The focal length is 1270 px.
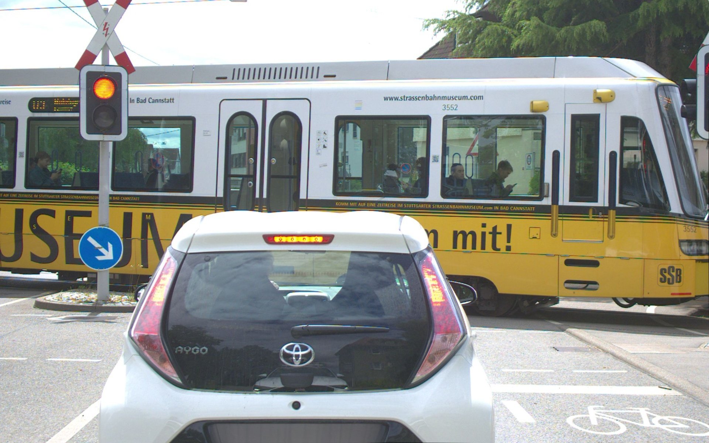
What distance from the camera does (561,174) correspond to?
19033 millimetres

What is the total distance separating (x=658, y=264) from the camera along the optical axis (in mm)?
17128

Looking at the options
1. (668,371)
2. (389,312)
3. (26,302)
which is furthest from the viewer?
(26,302)

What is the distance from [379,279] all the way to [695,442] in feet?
12.8

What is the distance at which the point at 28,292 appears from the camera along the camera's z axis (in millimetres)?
20527

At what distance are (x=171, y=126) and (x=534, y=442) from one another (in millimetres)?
15450

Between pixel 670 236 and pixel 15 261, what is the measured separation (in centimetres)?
1066

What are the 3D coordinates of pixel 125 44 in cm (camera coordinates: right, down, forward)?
(-309, -234, 1725)

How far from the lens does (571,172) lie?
1741 centimetres

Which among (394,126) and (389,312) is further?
(394,126)

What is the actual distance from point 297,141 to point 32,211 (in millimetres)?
4962

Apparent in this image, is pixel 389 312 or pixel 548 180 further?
pixel 548 180

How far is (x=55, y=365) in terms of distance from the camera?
11.6 m

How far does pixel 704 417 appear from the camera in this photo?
9.35 meters

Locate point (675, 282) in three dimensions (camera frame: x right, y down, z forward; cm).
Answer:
(442, 89, 1732)

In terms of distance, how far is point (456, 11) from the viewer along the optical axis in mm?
26616

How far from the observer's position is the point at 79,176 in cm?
2270

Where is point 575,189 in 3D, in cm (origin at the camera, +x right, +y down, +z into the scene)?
(304, -37, 1727)

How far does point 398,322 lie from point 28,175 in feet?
55.7

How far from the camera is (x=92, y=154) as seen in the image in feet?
66.9

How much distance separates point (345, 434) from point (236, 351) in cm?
59

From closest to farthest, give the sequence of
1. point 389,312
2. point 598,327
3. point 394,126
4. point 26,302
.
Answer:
1. point 389,312
2. point 598,327
3. point 26,302
4. point 394,126

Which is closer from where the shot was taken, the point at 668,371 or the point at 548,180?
the point at 668,371
